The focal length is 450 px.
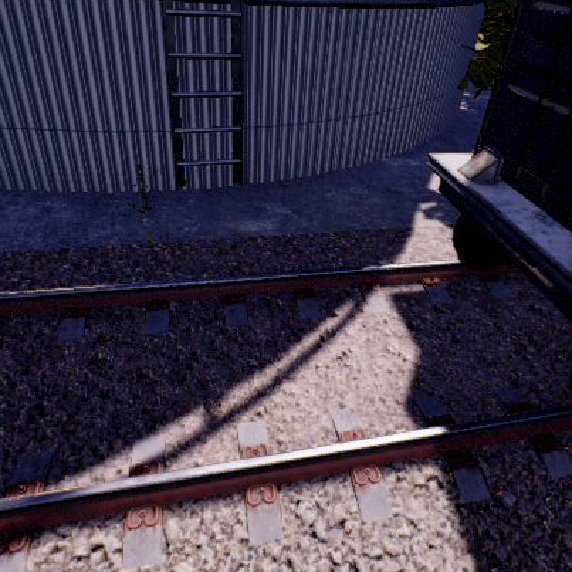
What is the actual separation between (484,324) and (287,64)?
4.60m

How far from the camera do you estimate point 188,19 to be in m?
5.71

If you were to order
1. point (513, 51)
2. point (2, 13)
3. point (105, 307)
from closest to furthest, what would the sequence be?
point (513, 51), point (105, 307), point (2, 13)

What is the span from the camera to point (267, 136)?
7.13 m

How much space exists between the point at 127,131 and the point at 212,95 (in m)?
1.41

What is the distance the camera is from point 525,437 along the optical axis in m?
3.79

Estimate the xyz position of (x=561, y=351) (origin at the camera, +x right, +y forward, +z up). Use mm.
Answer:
(2828, 4636, -649)

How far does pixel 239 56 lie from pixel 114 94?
1828 millimetres

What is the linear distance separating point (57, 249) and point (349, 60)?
16.9 feet

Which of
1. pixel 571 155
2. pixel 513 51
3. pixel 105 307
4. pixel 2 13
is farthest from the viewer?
pixel 2 13

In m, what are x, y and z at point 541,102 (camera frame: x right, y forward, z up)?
(2.26, 3.74, 1.62)

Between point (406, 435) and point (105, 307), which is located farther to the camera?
point (105, 307)

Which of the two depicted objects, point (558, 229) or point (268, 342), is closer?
point (558, 229)

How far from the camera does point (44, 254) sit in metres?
5.62

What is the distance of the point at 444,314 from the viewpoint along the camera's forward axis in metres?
4.99

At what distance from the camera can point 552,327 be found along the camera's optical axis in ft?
16.1

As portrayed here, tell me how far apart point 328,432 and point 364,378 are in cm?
67

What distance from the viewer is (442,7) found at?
7600 mm

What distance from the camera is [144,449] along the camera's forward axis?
11.9 feet

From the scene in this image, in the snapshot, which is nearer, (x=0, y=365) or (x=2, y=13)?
(x=0, y=365)

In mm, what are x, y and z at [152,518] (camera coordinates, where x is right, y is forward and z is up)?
(-852, 3195, -1480)

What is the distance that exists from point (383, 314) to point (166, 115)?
13.9 feet

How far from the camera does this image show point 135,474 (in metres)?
3.41
